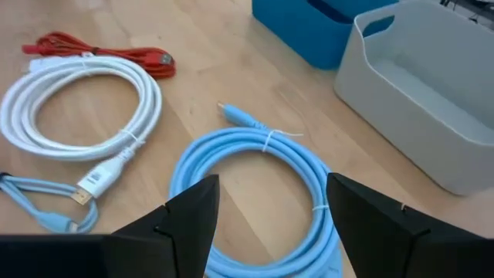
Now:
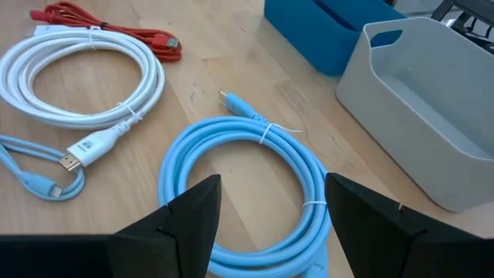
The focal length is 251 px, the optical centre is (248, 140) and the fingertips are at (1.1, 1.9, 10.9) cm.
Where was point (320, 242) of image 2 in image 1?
[332, 247]
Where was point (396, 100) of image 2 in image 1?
[394, 92]
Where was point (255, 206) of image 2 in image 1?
[265, 216]
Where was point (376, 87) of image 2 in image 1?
[372, 79]
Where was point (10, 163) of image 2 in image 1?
[26, 205]
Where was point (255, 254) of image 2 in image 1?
[271, 266]
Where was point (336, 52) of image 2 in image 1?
[329, 47]
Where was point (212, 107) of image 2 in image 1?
[212, 120]
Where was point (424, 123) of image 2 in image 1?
[424, 114]
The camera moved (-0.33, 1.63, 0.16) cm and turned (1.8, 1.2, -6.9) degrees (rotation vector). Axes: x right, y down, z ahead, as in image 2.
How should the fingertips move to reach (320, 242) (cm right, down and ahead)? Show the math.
Match in image 1: (332, 247)
Lens distortion: small
Without the rotation = (332, 247) rotated by (-1.8, -1.2, 6.9) degrees = (313, 265)
Disparity in y = 265 − 242 = 23 px
Pixels from centre = 265 − 140 = 125 px
Depth = (focal length × move down − pixels from centre × move ahead) / disparity = (251 × 1.63 − 125 × 0.16) / 23 = (409.13 − 20) / 23 = 389.13 / 23 = 16.9 cm
Right of the camera = (x − centre x) × depth / focal length = (320 − 248) × 16.9 / 251 = 4.8 cm
Down from the camera = (y − centre y) × depth / focal length = (242 − 140) × 16.9 / 251 = 6.9 cm
From the fingertips = (right, down, depth) − fingertips = (4.8, 6.9, 16.9) − (1.1, 1.9, 10.9) = (3.7, 5.0, 6.0) cm
Between the fingers? no
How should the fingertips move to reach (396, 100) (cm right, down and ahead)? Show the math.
Match in image 1: (394, 92)
Lens distortion: small
Without the rotation = (394, 92) rotated by (-1.8, -1.2, 6.9) degrees = (391, 118)
Disparity in y = 118 − 100 = 18 px
Pixels from centre = 118 − 140 = -22 px
Depth = (focal length × move down − pixels from centre × move ahead) / disparity = (251 × 1.63 − (-22) × 0.16) / 18 = (409.13 − (-3.52)) / 18 = 412.65 / 18 = 22.9 cm
Right of the camera ≈ 13.7 cm
Down from the camera ≈ -3.6 cm
From the fingertips = (right, down, depth) − fingertips = (13.7, -3.6, 22.9) − (1.1, 1.9, 10.9) = (12.6, -5.5, 12.0) cm
Between the fingers? no
